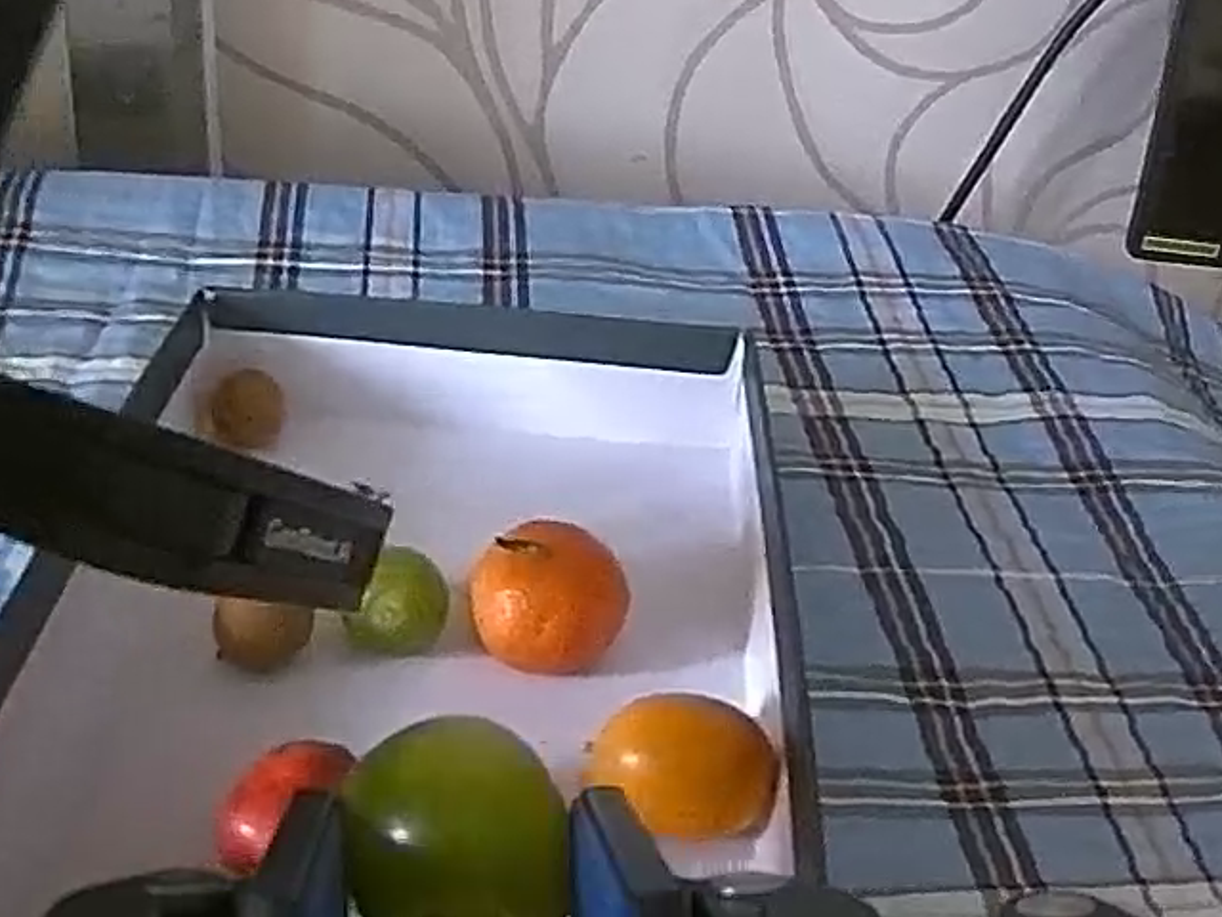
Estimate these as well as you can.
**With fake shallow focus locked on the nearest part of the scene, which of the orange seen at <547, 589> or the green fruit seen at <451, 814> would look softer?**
the orange

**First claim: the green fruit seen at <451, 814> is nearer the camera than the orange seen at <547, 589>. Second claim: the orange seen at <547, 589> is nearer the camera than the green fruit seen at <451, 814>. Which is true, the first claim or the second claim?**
the first claim

